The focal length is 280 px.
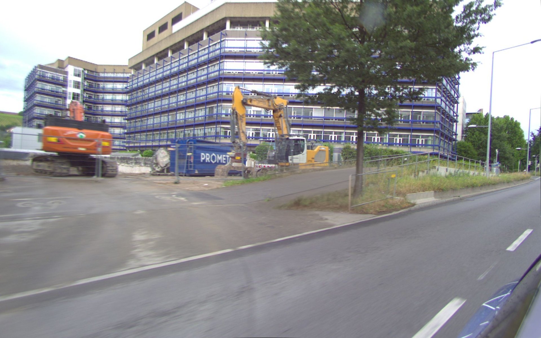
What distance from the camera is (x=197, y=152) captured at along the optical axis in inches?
763

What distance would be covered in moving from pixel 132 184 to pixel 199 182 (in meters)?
3.44

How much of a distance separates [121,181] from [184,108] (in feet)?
152

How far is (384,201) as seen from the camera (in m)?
10.1

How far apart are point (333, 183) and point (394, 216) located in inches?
82.3

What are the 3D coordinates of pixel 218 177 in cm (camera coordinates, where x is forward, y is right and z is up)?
(1706, -295, -66)

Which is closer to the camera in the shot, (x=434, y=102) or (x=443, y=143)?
(x=434, y=102)

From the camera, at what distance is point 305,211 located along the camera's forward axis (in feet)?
28.8

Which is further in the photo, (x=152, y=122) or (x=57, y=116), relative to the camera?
(x=152, y=122)

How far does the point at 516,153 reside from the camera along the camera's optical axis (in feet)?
259

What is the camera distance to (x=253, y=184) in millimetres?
13263

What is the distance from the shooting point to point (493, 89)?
977 inches

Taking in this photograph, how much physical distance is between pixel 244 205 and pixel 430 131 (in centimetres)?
4688

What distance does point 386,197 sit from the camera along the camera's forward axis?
421 inches

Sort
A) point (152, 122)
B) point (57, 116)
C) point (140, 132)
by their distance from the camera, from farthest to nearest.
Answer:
point (140, 132) → point (152, 122) → point (57, 116)

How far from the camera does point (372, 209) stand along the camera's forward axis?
937 centimetres

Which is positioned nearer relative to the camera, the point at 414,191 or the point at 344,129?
the point at 414,191

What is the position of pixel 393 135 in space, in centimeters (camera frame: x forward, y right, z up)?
(4692, 2128, 481)

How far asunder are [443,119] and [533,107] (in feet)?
43.7

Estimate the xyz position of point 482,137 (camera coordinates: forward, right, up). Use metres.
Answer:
(78.47, 60.53, 7.58)

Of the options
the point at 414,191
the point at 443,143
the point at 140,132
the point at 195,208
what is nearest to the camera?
the point at 195,208

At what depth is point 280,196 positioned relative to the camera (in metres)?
10.4

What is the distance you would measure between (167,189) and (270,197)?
429 cm
